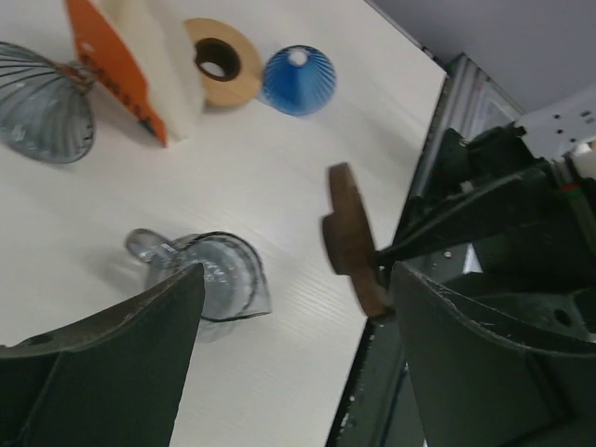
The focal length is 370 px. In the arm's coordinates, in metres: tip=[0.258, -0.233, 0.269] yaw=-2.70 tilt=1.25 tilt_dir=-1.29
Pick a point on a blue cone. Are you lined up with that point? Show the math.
Blue cone: pixel (299, 88)
Where the gripper would land if lowered straight down: (191, 318)
Offset right in the image ≈ 0.113 m
Offset up in the image ≈ 0.307 m
Image right, in the arm's axes = (cos(yaw), sin(yaw)) = (cos(-2.70), sin(-2.70)) = (-0.904, -0.427)
Image up, in the arm's axes = (-sin(yaw), cos(yaw)) = (0.427, -0.904)
Move = offset right × image right + offset up × image up = 0.113 × (-0.904, -0.427) + 0.307 × (0.427, -0.904) = (0.029, -0.326) m
Target = tip + move = (0.258, -0.233) + (0.029, -0.326) = (0.287, -0.559) m
Length of the move = √(0.029² + (-0.326)²) = 0.327 m
Lined up (within 0.02 m)? 0.327 ≥ 0.02, so no
